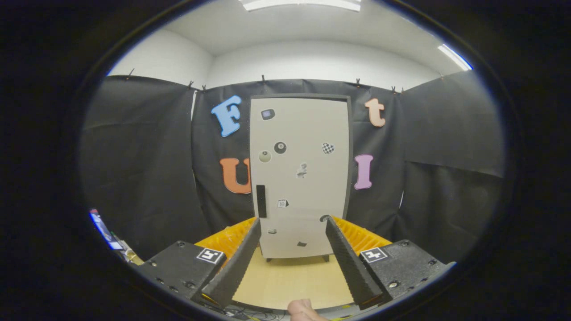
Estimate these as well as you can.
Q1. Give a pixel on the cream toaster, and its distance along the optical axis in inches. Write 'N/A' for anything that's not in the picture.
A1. N/A

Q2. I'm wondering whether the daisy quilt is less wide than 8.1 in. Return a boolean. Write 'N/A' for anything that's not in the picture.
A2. N/A

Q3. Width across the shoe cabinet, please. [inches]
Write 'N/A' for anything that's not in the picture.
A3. 14.2

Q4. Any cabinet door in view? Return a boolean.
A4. True

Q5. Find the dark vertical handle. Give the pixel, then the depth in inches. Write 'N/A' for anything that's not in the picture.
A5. (261, 201), 20.1 in

